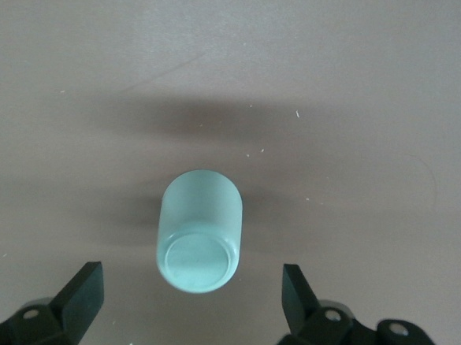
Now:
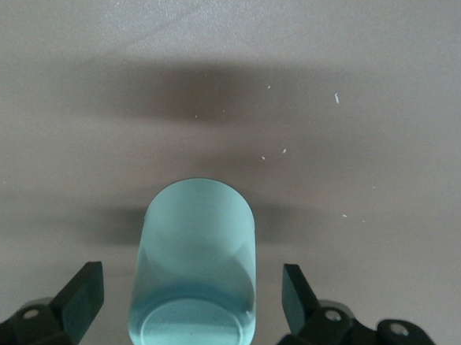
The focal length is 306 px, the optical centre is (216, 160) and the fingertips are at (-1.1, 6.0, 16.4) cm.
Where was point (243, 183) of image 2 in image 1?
[233, 173]
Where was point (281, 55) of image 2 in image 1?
[259, 86]
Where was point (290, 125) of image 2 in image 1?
[266, 133]
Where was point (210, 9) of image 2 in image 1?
[211, 55]
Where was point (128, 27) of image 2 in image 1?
[158, 65]
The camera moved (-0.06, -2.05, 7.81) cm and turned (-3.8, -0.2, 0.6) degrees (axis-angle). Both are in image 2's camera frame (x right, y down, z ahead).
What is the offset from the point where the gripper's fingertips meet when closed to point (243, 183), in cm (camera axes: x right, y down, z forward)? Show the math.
Match in image 1: (233, 173)
Lens distortion: small
Corrected for the turn = (233, 173) rotated by (3.8, 0.2, -0.6) degrees = (234, 153)
Disparity in y = 153 - 183 = -30 px
Pixels from centre = 153 - 160 = -7 px
Depth = (focal length * move down - pixels from centre * move ahead) / disparity = (306 * (-2.05) - (-7) * 7.81) / (-30) = (-627.3 - (-54.67)) / (-30) = -572.63 / (-30) = 19.1 cm
Right of the camera = (x - centre x) * depth / focal length = (243 - 216) * 19.1 / 306 = 1.7 cm
Down from the camera = (y - centre y) * depth / focal length = (183 - 160) * 19.1 / 306 = 1.4 cm
From the fingertips = (right, down, depth) - fingertips = (1.7, 1.4, 19.1) - (-1.1, 6.0, 16.4) = (2.8, -4.6, 2.7) cm
Between the fingers? no
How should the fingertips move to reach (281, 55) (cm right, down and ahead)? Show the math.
Match in image 1: (259, 86)
Lens distortion: small
Corrected for the turn = (259, 86) rotated by (3.8, 0.2, -0.6) degrees = (260, 64)
Disparity in x = 260 - 281 = -21 px
Pixels from centre = 260 - 216 = 44 px
Depth = (focal length * move right - pixels from centre * move ahead) / disparity = (306 * (-0.06) - 44 * 7.81) / (-21) = (-18.36 - 343.64) / (-21) = -362 / (-21) = 17.2 cm
Right of the camera = (x - centre x) * depth / focal length = (281 - 216) * 17.2 / 306 = 3.7 cm
Down from the camera = (y - centre y) * depth / focal length = (55 - 160) * 17.2 / 306 = -5.9 cm
From the fingertips = (right, down, depth) - fingertips = (3.7, -5.9, 17.2) - (-1.1, 6.0, 16.4) = (4.8, -11.9, 0.8) cm
Between the fingers? no
